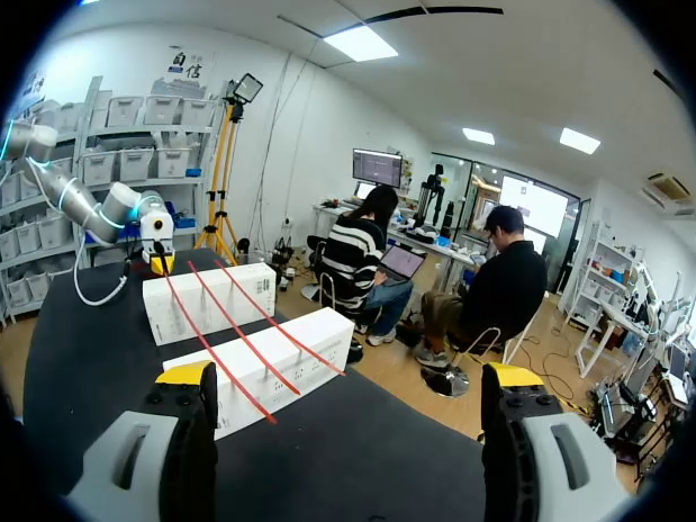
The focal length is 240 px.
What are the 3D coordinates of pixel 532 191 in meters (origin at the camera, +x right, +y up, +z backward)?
(1.469, 0.559, -1.410)

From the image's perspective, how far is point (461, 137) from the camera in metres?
4.13

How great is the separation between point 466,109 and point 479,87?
0.87 m

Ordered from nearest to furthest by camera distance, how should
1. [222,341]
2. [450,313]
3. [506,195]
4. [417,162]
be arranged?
[222,341]
[450,313]
[506,195]
[417,162]

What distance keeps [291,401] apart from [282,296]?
191.0cm

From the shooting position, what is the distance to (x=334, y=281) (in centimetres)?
120.2

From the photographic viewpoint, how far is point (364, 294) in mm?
1168

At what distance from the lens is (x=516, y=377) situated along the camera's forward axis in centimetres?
6.4

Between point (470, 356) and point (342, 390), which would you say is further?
point (470, 356)

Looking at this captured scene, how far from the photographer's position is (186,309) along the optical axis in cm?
35.0

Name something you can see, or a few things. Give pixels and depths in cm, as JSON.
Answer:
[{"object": "blocks", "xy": [249, 385], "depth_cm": 23.0}]

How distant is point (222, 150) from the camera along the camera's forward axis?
1571 mm

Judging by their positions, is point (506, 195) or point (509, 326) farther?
point (506, 195)

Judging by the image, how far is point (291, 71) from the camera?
215.9 centimetres

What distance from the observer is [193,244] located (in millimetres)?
2037

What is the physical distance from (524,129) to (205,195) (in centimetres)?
435.6

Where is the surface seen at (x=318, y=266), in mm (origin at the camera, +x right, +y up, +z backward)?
(-161, -28, -1302)

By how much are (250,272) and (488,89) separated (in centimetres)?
317.1
